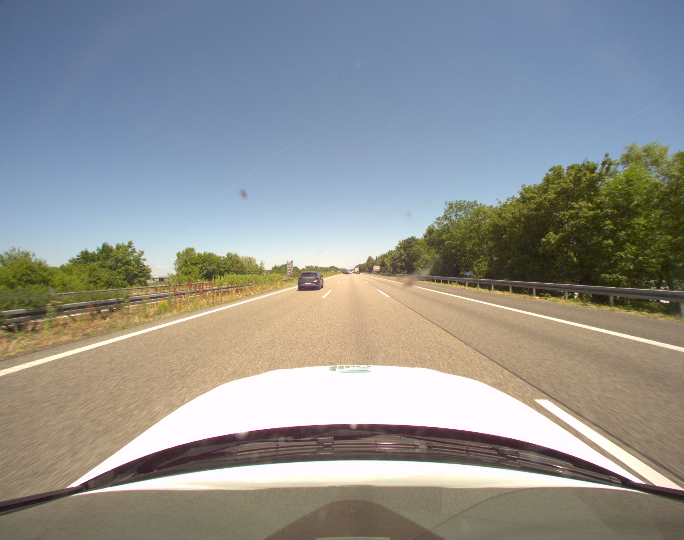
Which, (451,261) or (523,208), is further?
(451,261)

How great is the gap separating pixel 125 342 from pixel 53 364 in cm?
146

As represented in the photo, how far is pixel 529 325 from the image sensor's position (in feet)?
21.9

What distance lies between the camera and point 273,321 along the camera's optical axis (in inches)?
309

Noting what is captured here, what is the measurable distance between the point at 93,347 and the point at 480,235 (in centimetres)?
3042

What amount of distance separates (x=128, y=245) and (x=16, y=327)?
40072 mm

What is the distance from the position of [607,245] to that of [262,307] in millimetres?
17856

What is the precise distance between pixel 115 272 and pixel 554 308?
156 feet

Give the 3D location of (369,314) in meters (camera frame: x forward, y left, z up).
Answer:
(8.87, -0.80, -1.56)

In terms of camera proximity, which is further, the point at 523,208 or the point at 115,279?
the point at 115,279

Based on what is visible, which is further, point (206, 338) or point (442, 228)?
point (442, 228)

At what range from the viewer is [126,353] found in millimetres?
4938

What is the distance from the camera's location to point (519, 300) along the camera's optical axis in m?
12.0

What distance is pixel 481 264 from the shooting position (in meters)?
27.5

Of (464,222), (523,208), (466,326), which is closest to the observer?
(466,326)

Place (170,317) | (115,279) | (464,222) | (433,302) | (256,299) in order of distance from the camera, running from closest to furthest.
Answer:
(170,317), (433,302), (256,299), (464,222), (115,279)

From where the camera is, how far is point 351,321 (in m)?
7.69

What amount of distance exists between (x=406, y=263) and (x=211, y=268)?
145ft

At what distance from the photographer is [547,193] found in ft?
50.2

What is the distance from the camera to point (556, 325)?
21.8ft

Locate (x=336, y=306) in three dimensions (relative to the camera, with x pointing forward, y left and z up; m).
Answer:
(10.98, 0.45, -1.61)

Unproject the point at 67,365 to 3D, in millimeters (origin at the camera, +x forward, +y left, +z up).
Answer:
(4321, 4724, -1609)

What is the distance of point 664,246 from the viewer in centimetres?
1136
